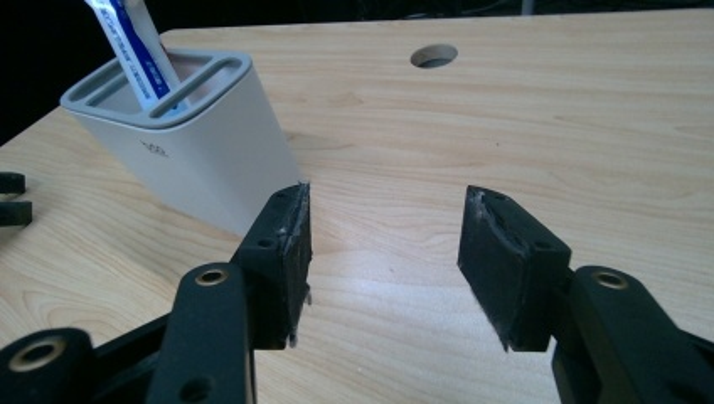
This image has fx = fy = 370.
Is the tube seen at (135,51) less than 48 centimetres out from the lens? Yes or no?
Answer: yes
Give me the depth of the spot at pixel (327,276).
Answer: 24.2 centimetres
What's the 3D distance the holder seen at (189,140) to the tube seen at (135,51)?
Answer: 8.1 centimetres
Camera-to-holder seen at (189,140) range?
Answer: 20.2 centimetres
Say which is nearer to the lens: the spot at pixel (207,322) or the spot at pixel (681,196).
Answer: the spot at pixel (207,322)
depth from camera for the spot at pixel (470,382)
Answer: 18.2 centimetres
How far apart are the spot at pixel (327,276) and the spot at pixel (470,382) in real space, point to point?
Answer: 10.5 centimetres
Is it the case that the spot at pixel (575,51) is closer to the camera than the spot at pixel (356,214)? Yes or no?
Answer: no
